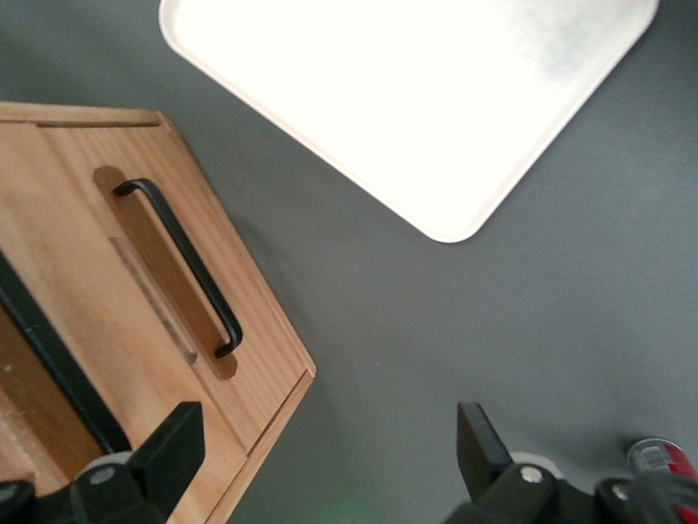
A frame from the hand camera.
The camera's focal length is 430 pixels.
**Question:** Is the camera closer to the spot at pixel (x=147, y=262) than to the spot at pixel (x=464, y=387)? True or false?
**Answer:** True.

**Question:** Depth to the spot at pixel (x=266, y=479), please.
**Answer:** Looks like 0.606 m.

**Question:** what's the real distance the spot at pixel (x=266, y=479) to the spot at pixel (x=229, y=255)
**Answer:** Looks like 0.344 m.

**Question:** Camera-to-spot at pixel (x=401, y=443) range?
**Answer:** About 0.526 m from the camera.

